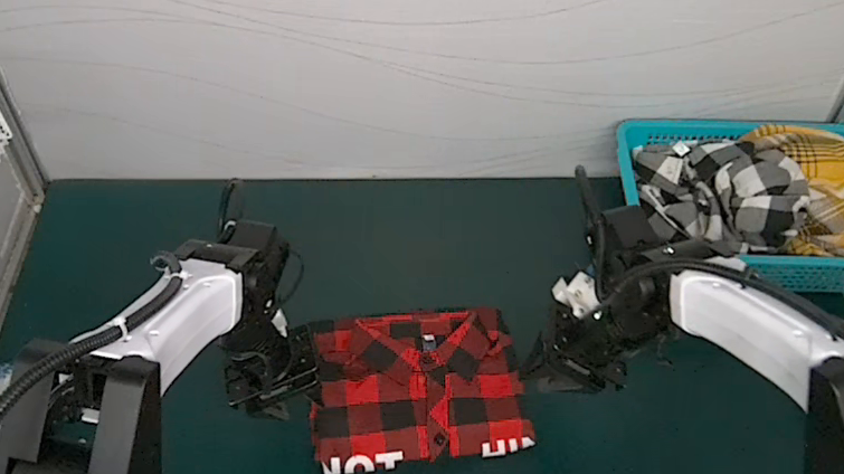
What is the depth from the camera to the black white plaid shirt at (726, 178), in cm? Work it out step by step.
Physical size ≈ 11.8 cm
Opposite edges: (701, 214), (752, 142)
Size in pixels = √((752 − 701)² + (214 − 142)²) = 88 px
Focal length ≈ 820 px
Depth = focal length × physical size / size in pixels = 820 × 11.8 / 88 = 110.0 cm
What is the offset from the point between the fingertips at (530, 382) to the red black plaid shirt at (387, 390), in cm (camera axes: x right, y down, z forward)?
-16.4, 1.3, 2.3
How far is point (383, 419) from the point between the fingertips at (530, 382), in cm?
17.4
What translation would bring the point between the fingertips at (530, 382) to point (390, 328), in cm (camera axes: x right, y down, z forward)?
-16.0, -5.4, 9.4
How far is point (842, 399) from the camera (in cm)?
51.1
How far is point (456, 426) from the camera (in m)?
0.933
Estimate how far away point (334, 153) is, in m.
1.199
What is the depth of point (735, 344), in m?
0.640
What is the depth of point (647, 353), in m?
0.803
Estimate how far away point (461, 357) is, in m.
1.004
